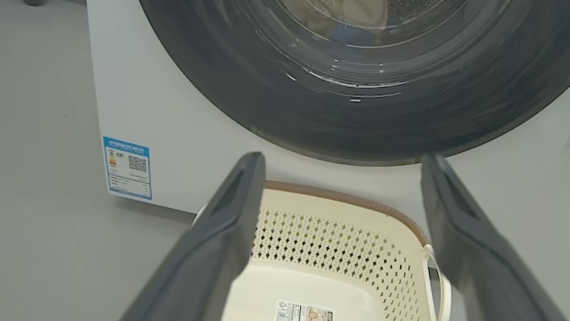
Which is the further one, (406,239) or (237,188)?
(406,239)

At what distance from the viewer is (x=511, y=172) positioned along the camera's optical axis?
0.489 metres

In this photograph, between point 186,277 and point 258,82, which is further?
point 258,82

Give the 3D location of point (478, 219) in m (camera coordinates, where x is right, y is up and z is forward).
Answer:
(0.038, -0.012, 0.077)

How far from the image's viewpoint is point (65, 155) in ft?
2.445

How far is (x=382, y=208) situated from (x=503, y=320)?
0.510 m

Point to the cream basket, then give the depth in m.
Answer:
(383, 270), 0.589 m

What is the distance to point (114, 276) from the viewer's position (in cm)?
59.6

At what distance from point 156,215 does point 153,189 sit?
0.063 metres

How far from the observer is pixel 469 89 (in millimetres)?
405

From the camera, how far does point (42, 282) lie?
577 mm

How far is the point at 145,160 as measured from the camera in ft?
1.965

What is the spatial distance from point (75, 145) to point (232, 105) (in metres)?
0.432

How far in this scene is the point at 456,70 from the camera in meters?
0.412

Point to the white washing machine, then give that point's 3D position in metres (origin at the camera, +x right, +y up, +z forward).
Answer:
(143, 93), at (-0.174, 0.085, 0.524)

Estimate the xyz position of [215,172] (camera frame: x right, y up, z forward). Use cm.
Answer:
(-9.5, -1.5, 58.7)

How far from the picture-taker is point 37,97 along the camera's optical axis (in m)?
0.851

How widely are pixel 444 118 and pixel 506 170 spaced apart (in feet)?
0.456

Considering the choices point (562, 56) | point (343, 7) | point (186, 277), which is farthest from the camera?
point (343, 7)
